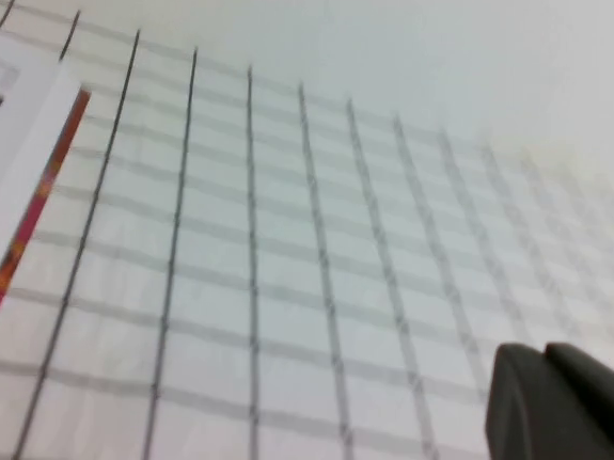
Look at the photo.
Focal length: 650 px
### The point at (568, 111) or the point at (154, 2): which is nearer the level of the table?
point at (154, 2)

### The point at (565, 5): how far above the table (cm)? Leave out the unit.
14.8

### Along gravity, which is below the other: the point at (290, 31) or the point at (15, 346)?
point at (15, 346)

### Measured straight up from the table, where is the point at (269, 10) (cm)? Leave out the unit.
5.5

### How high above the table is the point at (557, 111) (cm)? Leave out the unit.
5.8

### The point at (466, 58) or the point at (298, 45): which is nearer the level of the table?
point at (298, 45)

